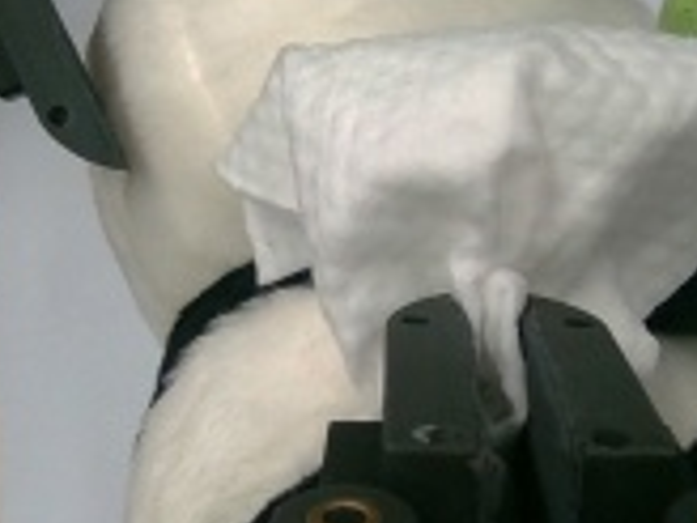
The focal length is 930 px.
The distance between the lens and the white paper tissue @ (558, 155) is 11 cm.
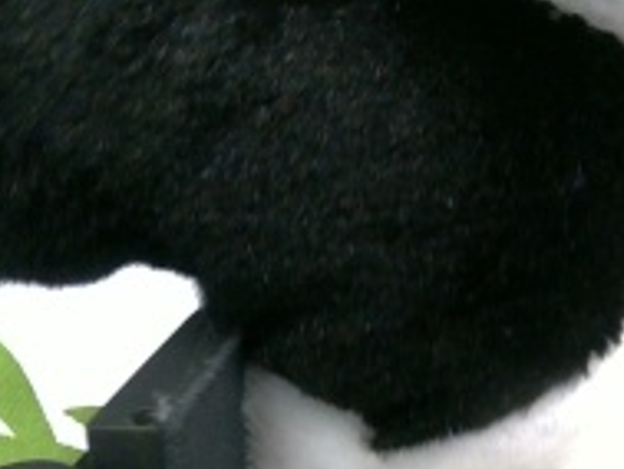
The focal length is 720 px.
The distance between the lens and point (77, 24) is 9 cm.
